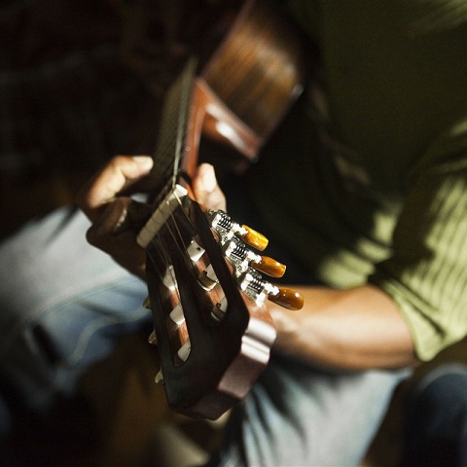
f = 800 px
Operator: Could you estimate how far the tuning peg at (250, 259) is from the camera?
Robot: Approx. 20.0 in.
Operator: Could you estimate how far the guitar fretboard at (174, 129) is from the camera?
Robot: Approx. 29.5 in.
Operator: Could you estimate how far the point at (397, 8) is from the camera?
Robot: Approx. 28.7 in.
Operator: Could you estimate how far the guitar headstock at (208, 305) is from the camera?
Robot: Approx. 20.1 in.
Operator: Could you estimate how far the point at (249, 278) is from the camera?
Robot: Approx. 19.3 in.
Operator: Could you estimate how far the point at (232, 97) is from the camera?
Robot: Approx. 34.9 in.
